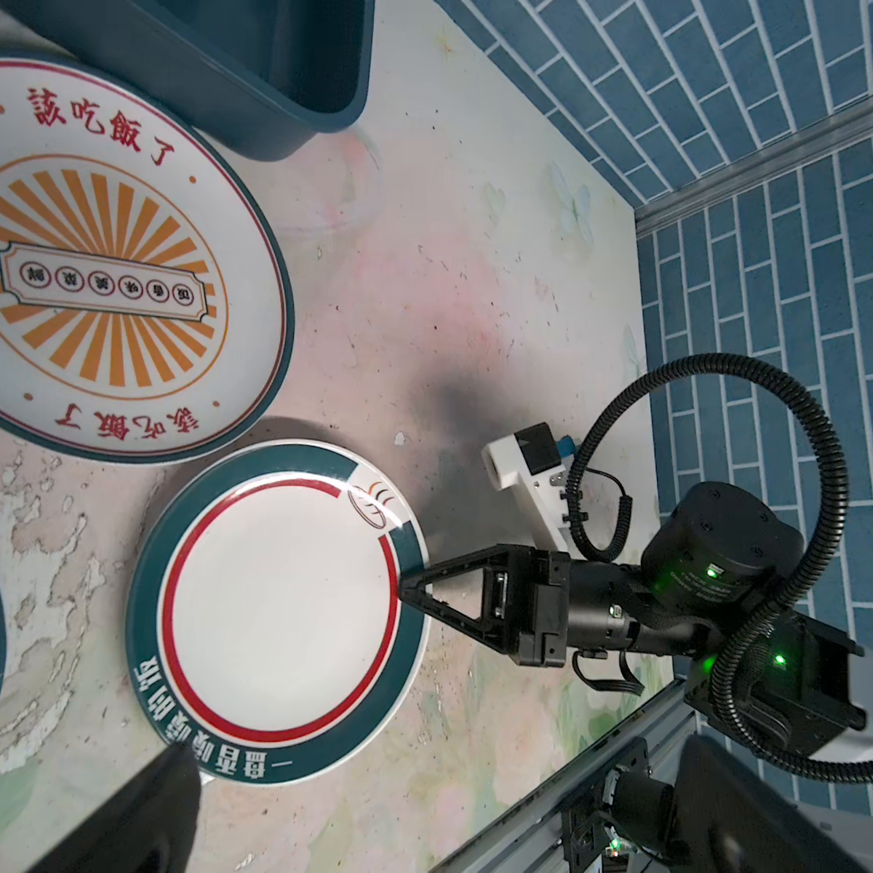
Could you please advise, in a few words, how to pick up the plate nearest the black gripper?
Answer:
Grip the rim gently.
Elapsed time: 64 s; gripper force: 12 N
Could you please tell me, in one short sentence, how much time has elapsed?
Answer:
The elapsed time is 64 seconds.
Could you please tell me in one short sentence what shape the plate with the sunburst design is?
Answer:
The plate is round.
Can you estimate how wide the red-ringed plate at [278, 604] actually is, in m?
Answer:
Around 0.170 m.
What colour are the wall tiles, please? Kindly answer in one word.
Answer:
Blue
